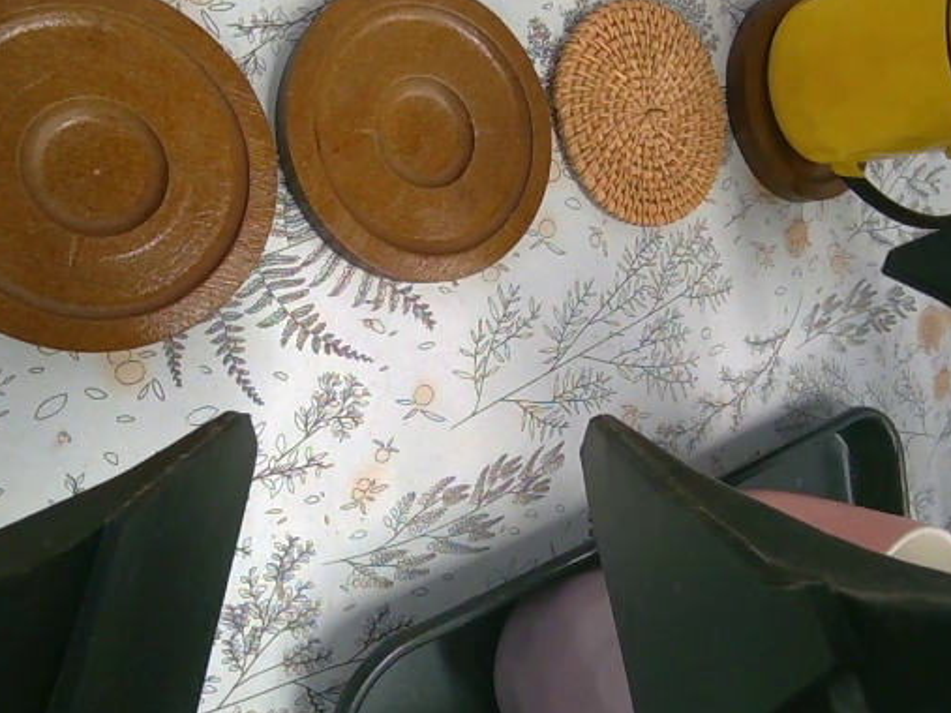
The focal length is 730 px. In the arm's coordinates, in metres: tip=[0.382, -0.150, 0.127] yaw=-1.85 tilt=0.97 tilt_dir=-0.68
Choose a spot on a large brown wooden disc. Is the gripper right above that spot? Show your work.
Large brown wooden disc: at (74, 152)
Spot straight below the gripper: (255, 387)
Gap right in the picture ≈ -0.056 m
Gap up in the picture ≈ 0.072 m
Picture right, in the arm's axes = (cos(yaw), sin(yaw)) = (cos(-1.85), sin(-1.85)) = (-0.276, -0.961)
Picture up, in the arm's axes = (-sin(yaw), cos(yaw)) = (0.961, -0.276)
Move = gap right × picture right + gap up × picture up = -0.056 × (-0.276, -0.961) + 0.072 × (0.961, -0.276) = (0.085, 0.034) m
New position = tip + move = (0.382, -0.150) + (0.085, 0.034) = (0.467, -0.116) m
Length of the move = √(0.085² + 0.034²) = 0.092 m
Lined up (within 0.02 m)? 0.092 ≥ 0.02, so no
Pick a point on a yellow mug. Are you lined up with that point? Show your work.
Yellow mug: at (903, 59)
Spot straight below the gripper: (255, 387)
Gap right in the picture ≈ 0.239 m
Gap up in the picture ≈ 0.131 m
Picture right, in the arm's axes = (cos(yaw), sin(yaw)) = (cos(-1.85), sin(-1.85)) = (-0.276, -0.961)
Picture up, in the arm's axes = (-sin(yaw), cos(yaw)) = (0.961, -0.276)
Move = gap right × picture right + gap up × picture up = 0.239 × (-0.276, -0.961) + 0.131 × (0.961, -0.276) = (0.060, -0.266) m
New position = tip + move = (0.382, -0.150) + (0.060, -0.266) = (0.442, -0.416) m
Length of the move = √(0.060² + (-0.266)²) = 0.273 m
Lined up (within 0.02 m)? 0.273 ≥ 0.02, so no
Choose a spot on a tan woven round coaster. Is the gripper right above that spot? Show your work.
Tan woven round coaster: at (640, 102)
Spot straight below the gripper: (255, 387)
Gap right in the picture ≈ 0.166 m
Gap up in the picture ≈ 0.120 m
Picture right, in the arm's axes = (cos(yaw), sin(yaw)) = (cos(-1.85), sin(-1.85)) = (-0.276, -0.961)
Picture up, in the arm's axes = (-sin(yaw), cos(yaw)) = (0.961, -0.276)
Move = gap right × picture right + gap up × picture up = 0.166 × (-0.276, -0.961) + 0.120 × (0.961, -0.276) = (0.070, -0.193) m
New position = tip + move = (0.382, -0.150) + (0.070, -0.193) = (0.452, -0.343) m
Length of the move = √(0.070² + (-0.193)²) = 0.205 m
Lined up (within 0.02 m)? 0.205 ≥ 0.02, so no
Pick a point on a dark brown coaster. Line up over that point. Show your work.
Dark brown coaster: at (786, 175)
Spot straight below the gripper: (255, 387)
Gap right in the picture ≈ 0.261 m
Gap up in the picture ≈ 0.098 m
Picture right, in the arm's axes = (cos(yaw), sin(yaw)) = (cos(-1.85), sin(-1.85)) = (-0.276, -0.961)
Picture up, in the arm's axes = (-sin(yaw), cos(yaw)) = (0.961, -0.276)
Move = gap right × picture right + gap up × picture up = 0.261 × (-0.276, -0.961) + 0.098 × (0.961, -0.276) = (0.022, -0.278) m
New position = tip + move = (0.382, -0.150) + (0.022, -0.278) = (0.404, -0.428) m
Length of the move = √(0.022² + (-0.278)²) = 0.279 m
Lined up before moving (within 0.02 m)? 0.279 ≥ 0.02, so no
